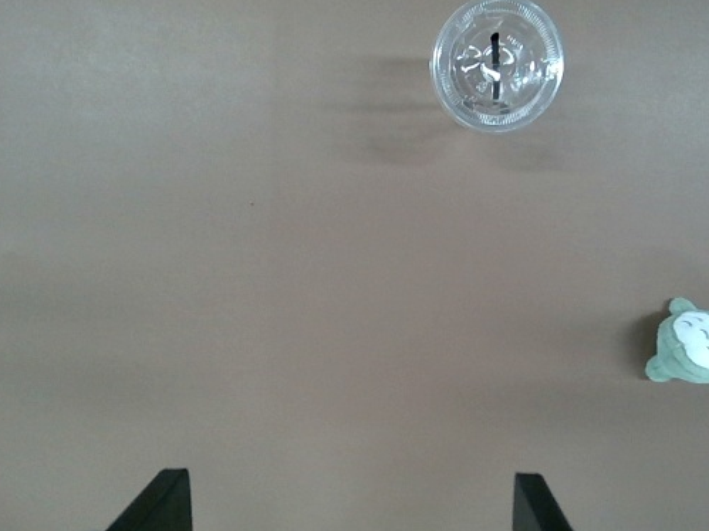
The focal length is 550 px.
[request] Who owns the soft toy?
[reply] The photo can't tell me that.
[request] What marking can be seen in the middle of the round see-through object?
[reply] It has a dark, narrow line running through its middle.
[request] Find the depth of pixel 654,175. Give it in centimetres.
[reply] around 55.0 centimeters
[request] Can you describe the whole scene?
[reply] A plain beige-brown surface is seen from above, with a clear round container near the top and a pale green plush toy with a white face partly cut off at the right edge. Two dark gripper fingers poke in from the bottom. Most of the surface is empty.
